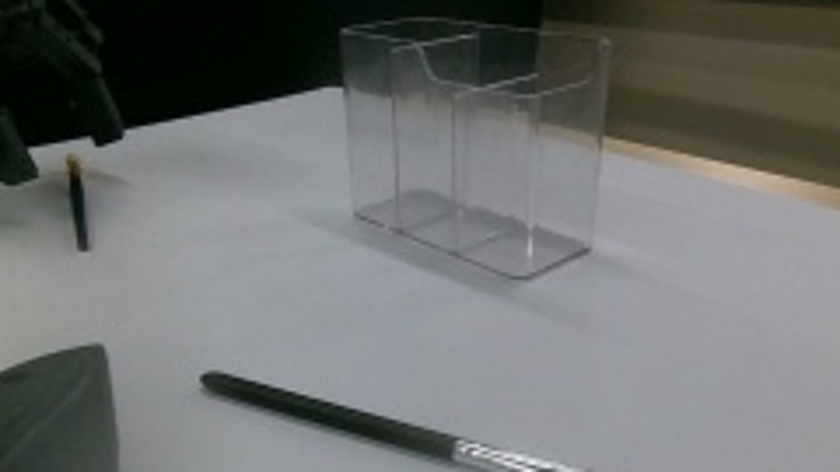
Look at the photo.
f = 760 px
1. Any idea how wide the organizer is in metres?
About 0.128 metres.
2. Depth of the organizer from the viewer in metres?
About 0.329 metres.
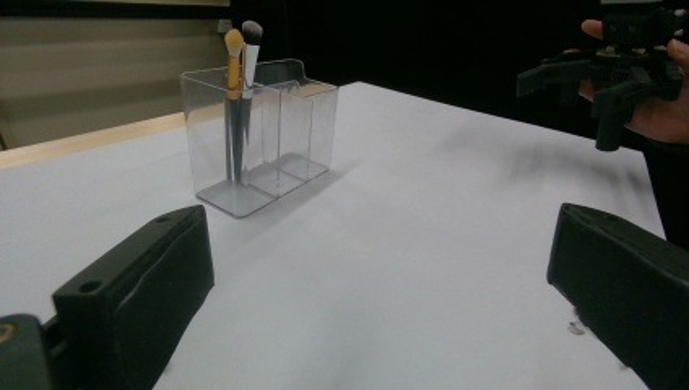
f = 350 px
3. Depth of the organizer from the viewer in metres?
About 0.256 metres.
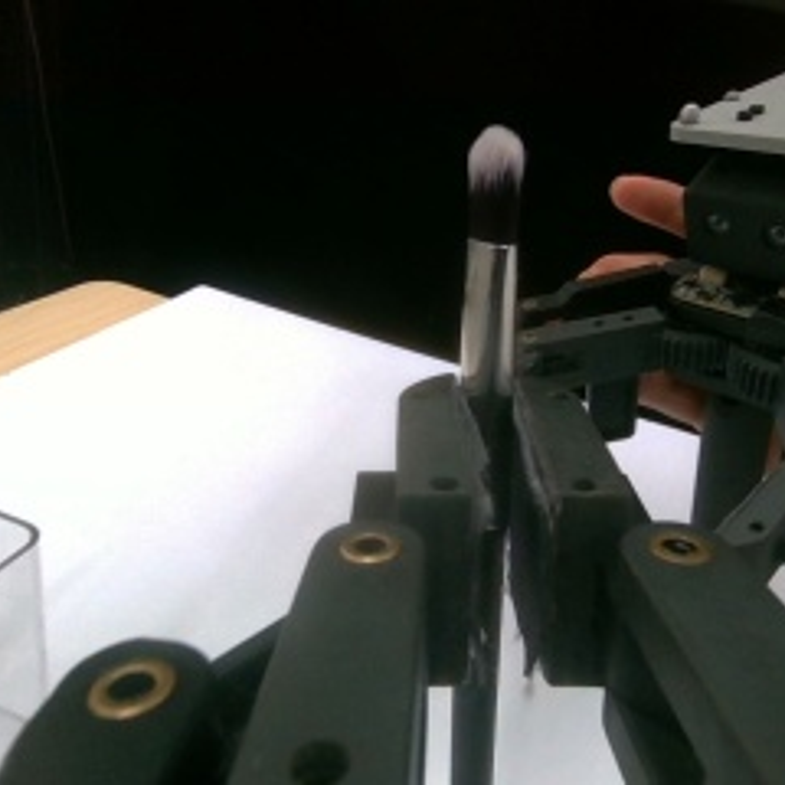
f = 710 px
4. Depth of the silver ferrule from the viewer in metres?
About 0.093 metres.
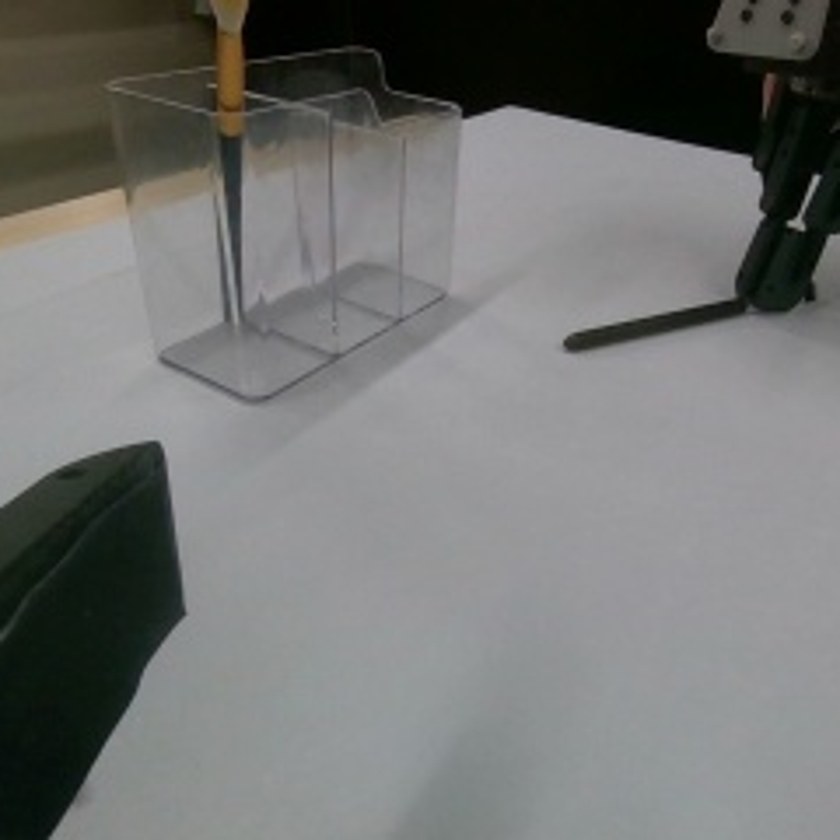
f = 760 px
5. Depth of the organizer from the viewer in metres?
About 0.252 metres.
